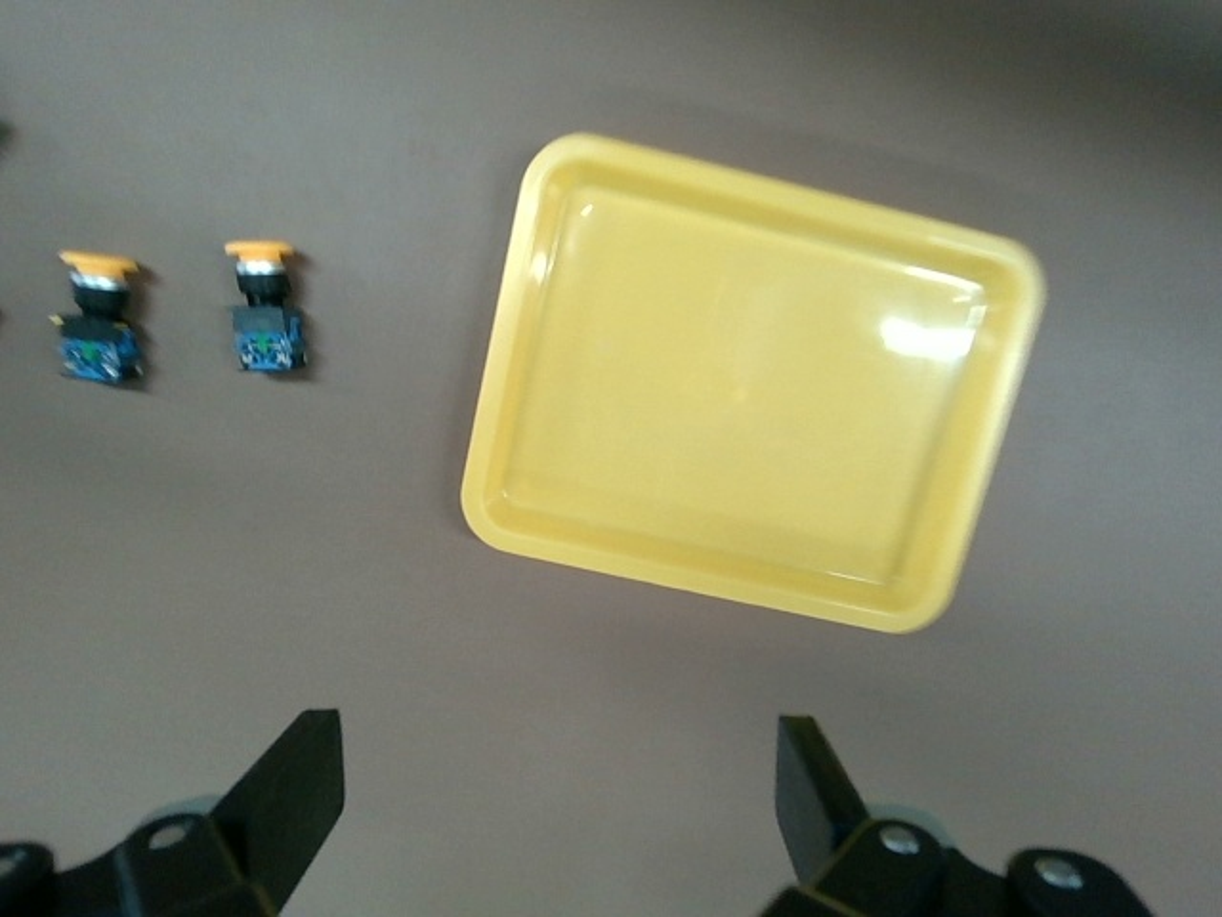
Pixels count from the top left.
The breadth of the shallow yellow plastic tray at (755,383) is about 339 millimetres.
